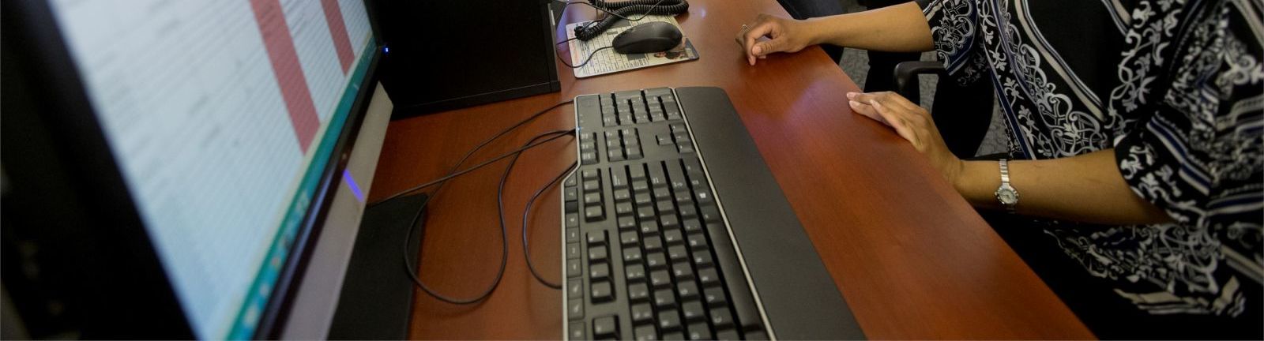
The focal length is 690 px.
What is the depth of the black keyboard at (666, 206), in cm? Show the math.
Edge pixels: (666, 88), (666, 340)
True size ≈ 21.4 cm
Size in the image = 340 − 88 = 252 px
Depth = focal length × true size ÷ size in the image = 690 × 21.4 ÷ 252 = 58.6 cm
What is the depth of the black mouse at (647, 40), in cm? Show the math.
Edge pixels: (612, 40), (683, 35)
True size ≈ 11.0 cm
Size in the image = √((683 − 612)² + (40 − 35)²) = 71 px
Depth = focal length × true size ÷ size in the image = 690 × 11.0 ÷ 71 = 106.9 cm
